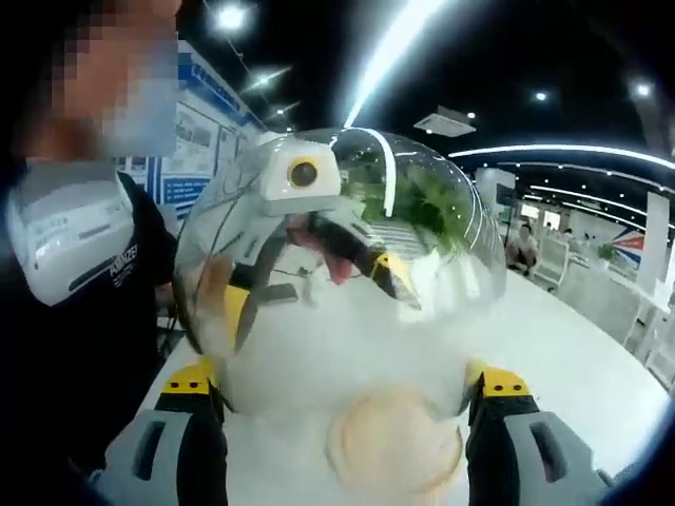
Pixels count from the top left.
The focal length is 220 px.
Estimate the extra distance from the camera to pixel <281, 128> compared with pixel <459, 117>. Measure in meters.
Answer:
1.70 meters.
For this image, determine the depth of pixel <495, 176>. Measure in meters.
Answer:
4.04 meters.
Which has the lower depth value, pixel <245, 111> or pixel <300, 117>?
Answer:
Pixel <245, 111>.
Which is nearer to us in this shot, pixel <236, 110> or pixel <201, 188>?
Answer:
Pixel <201, 188>.
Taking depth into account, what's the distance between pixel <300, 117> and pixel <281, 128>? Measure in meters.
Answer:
0.82 meters.
